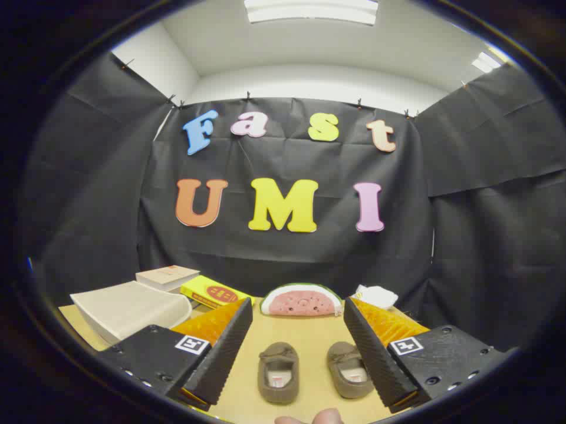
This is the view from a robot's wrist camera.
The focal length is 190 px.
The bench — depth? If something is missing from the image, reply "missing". missing
How far back from the lens is point [442, 156]? 766 mm.
How much distance separates the camera from point [204, 169]? 1066 mm.
Locate a pale wooden tabletop and estimate the distance from the camera (mm). If something is missing from the image, reply "missing". [309, 335], 444 mm
